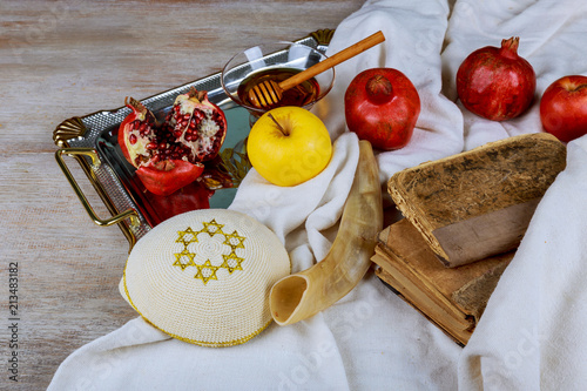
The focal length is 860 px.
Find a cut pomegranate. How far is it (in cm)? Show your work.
Pixel: (171, 141)
Edge pixels: (130, 163), (223, 113)
Size in pixels = sqrt((223 - 130)**2 + (163 - 113)**2) = 106 px
Physical size ~ 10.7 cm
Depth = focal length * physical size / size in pixels = 860 * 10.7 / 106 = 86.8 cm
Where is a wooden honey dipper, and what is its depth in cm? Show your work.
Pixel: (277, 89)
Edge pixels: (250, 101), (383, 35)
Size in pixels = sqrt((383 - 250)**2 + (101 - 35)**2) = 148 px
Physical size ~ 15.8 cm
Depth = focal length * physical size / size in pixels = 860 * 15.8 / 148 = 91.8 cm
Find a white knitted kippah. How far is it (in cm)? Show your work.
Pixel: (206, 276)
Edge pixels: (121, 285), (289, 267)
Size in pixels = sqrt((289 - 121)**2 + (285 - 267)**2) = 169 px
Physical size ~ 14.6 cm
Depth = focal length * physical size / size in pixels = 860 * 14.6 / 169 = 74.3 cm
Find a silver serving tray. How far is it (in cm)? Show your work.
Pixel: (121, 175)
Edge pixels: (76, 191), (332, 32)
Size in pixels = sqrt((332 - 76)**2 + (191 - 32)**2) = 301 px
Physical size ~ 32.4 cm
Depth = focal length * physical size / size in pixels = 860 * 32.4 / 301 = 92.6 cm
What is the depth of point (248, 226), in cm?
77.6
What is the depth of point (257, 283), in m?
0.744
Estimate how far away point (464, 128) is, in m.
0.912
